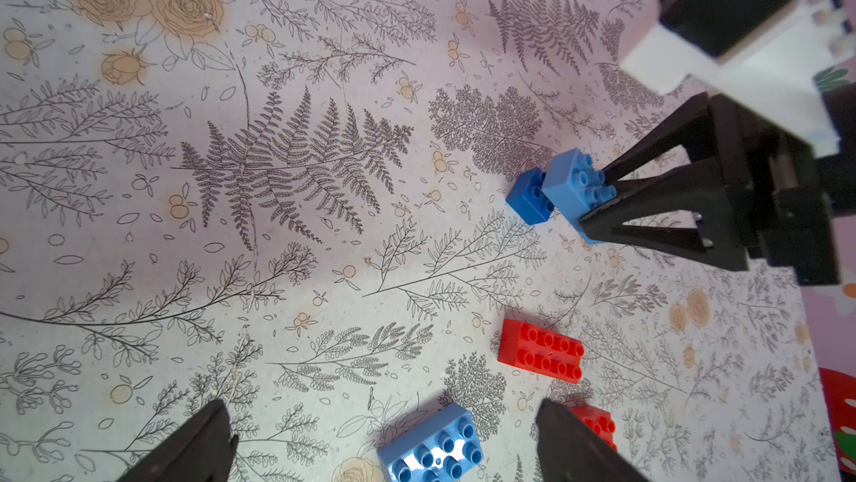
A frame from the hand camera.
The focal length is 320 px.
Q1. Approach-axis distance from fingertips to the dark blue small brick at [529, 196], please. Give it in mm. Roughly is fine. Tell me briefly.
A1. Around 178 millimeters forward.

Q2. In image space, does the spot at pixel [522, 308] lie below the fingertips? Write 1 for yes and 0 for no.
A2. 0.

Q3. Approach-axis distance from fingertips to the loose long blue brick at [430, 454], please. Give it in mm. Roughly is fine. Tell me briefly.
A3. Around 55 millimeters forward.

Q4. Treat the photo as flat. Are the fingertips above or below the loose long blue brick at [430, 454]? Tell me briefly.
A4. In the photo, the fingertips are above the loose long blue brick at [430, 454].

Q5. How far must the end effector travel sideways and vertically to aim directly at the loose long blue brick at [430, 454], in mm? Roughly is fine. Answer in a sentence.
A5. The offset is 26 millimeters right and 114 millimeters down.

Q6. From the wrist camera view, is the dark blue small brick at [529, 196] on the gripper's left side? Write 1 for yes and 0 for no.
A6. 0

